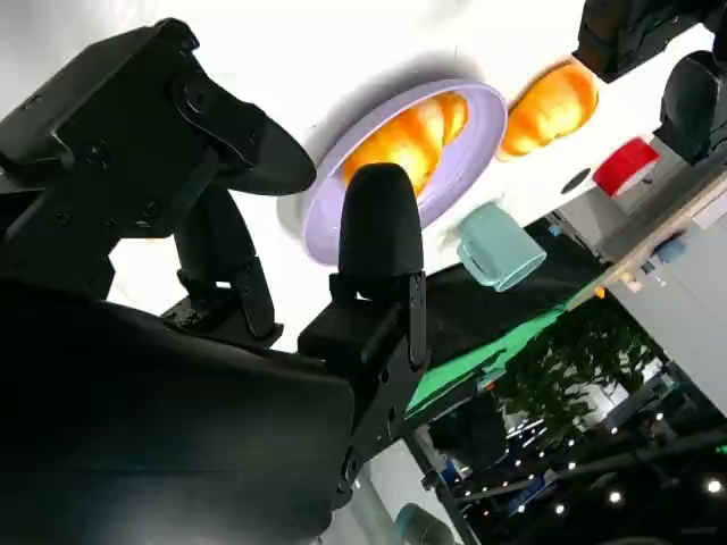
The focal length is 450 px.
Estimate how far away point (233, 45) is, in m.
0.203
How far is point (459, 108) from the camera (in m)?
0.307
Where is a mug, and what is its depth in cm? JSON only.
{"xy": [495, 250], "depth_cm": 54.5}
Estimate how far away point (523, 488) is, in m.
4.385
